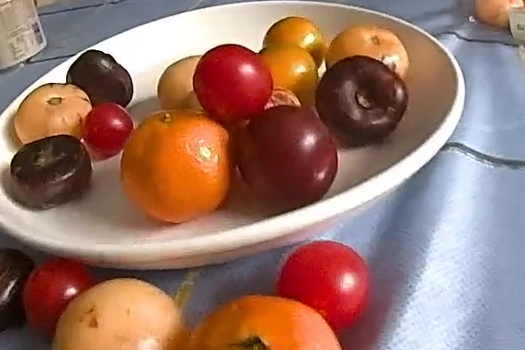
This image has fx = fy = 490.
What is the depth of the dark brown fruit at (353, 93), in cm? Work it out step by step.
Real size ≈ 4.2 cm
Endpoints: (328, 67), (392, 132)
Size in the image = √((392 − 328)² + (132 − 67)²) = 91 px
Depth = focal length × real size / size in the image = 490 × 4.2 / 91 = 22.6 cm
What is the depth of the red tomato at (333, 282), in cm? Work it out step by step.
Real size ≈ 2.9 cm
Endpoints: (289, 256), (366, 302)
Size in the image = √((366 − 289)² + (302 − 256)²) = 90 px
Depth = focal length × real size / size in the image = 490 × 2.9 / 90 = 15.8 cm
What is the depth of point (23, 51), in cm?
42.3
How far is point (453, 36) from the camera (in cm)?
34.0
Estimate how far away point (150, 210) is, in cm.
18.9
